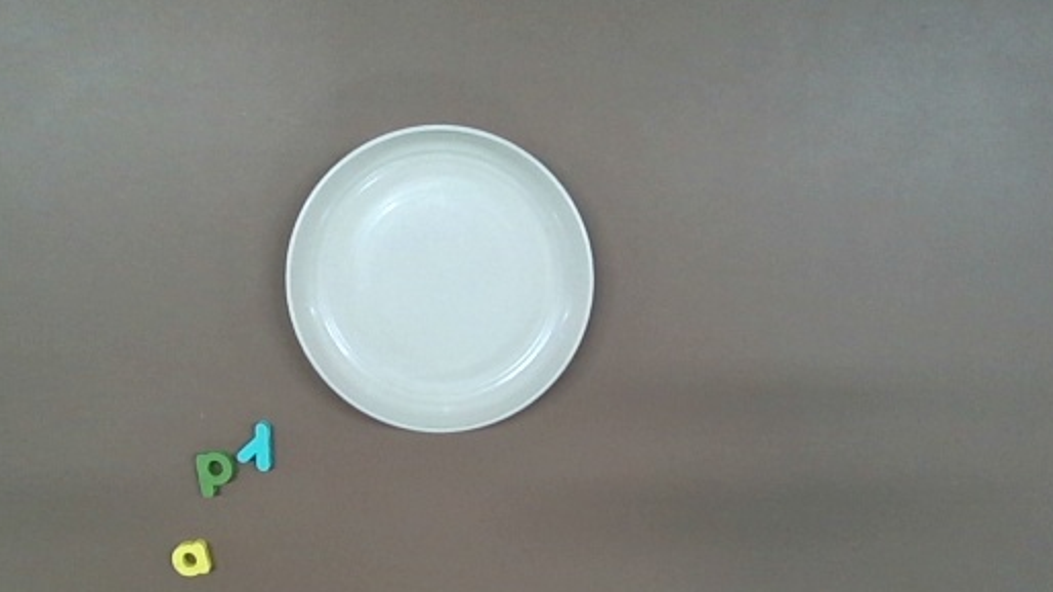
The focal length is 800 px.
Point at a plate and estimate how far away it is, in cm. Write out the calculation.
Location: (439, 261)
Endpoints: (287, 278), (593, 278)
Span in pixels = 593 - 287 = 306 px
True span ≈ 19.7 cm
Distance = focal length × true span / span in pixels = 800 × 19.7 / 306 = 51.5 cm
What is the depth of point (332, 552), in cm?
58.1
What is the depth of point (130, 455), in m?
0.560
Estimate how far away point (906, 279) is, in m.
0.543
